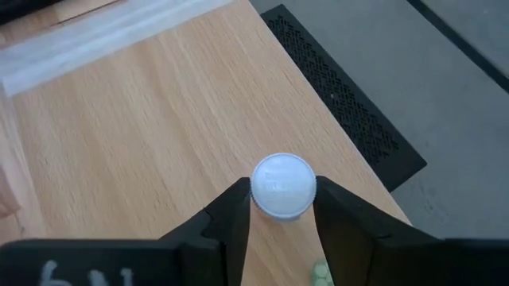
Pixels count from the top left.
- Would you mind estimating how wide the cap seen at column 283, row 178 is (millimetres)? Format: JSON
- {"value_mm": 26}
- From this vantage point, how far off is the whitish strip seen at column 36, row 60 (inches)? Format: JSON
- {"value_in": 7.6}
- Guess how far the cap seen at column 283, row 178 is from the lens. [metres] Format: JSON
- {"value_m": 0.102}
